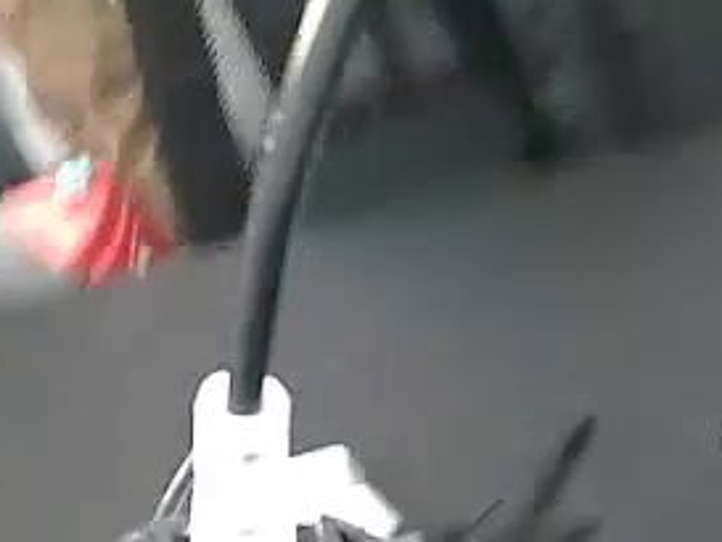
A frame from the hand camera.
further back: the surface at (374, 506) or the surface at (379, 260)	the surface at (379, 260)
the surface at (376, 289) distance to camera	46.5 cm
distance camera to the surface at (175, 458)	42.4 cm
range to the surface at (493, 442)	35.8 cm
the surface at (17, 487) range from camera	45.1 cm
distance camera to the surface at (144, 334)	51.5 cm
